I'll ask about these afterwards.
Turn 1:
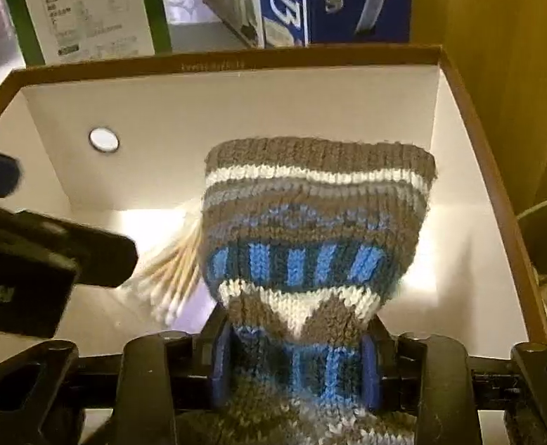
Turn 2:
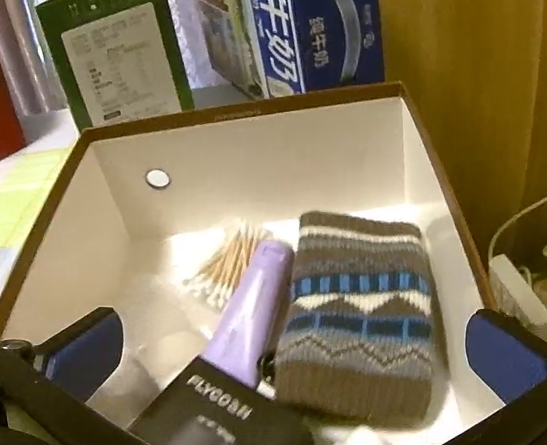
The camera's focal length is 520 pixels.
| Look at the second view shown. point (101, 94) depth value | 49 centimetres. |
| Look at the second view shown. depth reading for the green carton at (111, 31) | 46 centimetres. |
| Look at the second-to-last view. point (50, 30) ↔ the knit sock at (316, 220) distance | 34 centimetres. |
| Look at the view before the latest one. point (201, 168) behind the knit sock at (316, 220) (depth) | 18 centimetres. |
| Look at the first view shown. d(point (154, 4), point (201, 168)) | 17 centimetres. |
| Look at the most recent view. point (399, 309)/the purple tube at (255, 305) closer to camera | Point (399, 309). |
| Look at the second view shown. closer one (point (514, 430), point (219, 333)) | Point (514, 430). |
